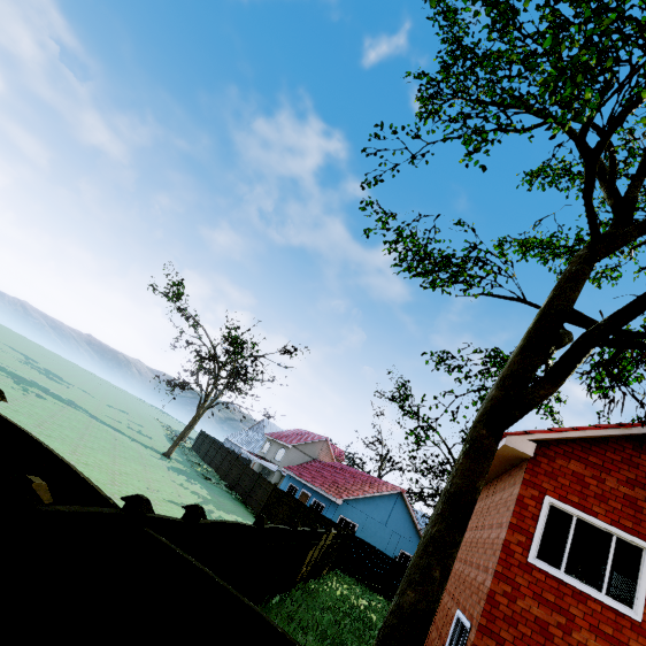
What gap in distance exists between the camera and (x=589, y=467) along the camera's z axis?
25.9 ft

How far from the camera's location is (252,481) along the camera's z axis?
97.6 ft

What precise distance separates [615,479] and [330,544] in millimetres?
13481

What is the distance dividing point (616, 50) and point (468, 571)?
483 inches

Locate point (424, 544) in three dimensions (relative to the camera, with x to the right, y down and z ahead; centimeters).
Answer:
(166, 360, 582)

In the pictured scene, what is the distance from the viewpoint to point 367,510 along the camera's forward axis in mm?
28664

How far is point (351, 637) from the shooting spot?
462 inches

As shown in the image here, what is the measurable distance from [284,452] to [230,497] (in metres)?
17.6

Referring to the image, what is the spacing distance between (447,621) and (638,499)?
233 inches

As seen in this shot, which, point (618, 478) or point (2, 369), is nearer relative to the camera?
point (618, 478)

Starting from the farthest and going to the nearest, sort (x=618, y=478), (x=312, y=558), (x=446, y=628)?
(x=312, y=558), (x=446, y=628), (x=618, y=478)

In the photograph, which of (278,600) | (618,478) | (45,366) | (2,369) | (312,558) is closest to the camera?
(618,478)

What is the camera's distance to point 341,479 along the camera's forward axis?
105ft

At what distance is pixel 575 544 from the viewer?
24.1ft

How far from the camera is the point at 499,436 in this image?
6247 mm

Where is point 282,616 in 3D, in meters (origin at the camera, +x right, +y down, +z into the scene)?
(-1.13, 8.28, 10.15)

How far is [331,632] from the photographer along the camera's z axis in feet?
38.0

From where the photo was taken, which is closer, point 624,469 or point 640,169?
point 624,469

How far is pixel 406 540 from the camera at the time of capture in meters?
30.1

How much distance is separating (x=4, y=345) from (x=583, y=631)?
57068 mm

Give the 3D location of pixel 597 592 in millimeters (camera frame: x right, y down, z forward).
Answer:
(5339, 5250, 6824)

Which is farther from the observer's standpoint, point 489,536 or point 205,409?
point 205,409

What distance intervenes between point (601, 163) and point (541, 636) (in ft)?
35.7
